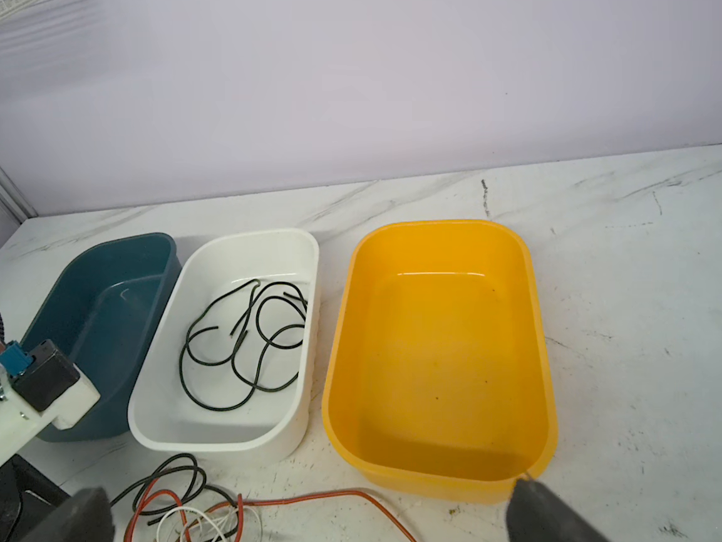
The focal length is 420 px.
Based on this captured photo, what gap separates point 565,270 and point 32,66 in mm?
765

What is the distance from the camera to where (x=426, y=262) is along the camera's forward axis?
47.4cm

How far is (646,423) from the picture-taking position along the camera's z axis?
360 millimetres

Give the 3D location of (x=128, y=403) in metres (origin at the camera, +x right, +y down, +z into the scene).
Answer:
(-0.224, 0.119, 0.381)

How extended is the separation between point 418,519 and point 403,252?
0.239 m

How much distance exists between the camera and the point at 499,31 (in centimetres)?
50.7

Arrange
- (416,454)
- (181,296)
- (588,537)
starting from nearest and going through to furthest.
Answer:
(588,537) → (416,454) → (181,296)

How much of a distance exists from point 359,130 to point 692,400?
44.8cm

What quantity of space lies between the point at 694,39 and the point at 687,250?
223mm

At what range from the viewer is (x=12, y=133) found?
65.4cm

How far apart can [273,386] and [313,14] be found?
0.409 m

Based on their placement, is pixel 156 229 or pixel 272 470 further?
pixel 156 229

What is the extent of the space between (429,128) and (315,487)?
445 mm

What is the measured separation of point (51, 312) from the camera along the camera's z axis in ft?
1.536

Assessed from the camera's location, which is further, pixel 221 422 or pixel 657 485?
pixel 221 422

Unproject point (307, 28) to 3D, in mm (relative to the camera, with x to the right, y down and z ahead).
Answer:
(-69, -281, 512)

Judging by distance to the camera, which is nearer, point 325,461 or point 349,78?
point 325,461

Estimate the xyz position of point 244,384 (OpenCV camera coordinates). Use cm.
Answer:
(-12.3, 10.9, 42.6)

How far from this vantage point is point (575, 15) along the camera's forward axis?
0.492 m

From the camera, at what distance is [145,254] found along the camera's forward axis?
53.6cm

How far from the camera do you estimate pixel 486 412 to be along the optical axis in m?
0.377

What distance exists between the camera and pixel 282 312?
48.1cm

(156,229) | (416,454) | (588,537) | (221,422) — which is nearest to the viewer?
(588,537)
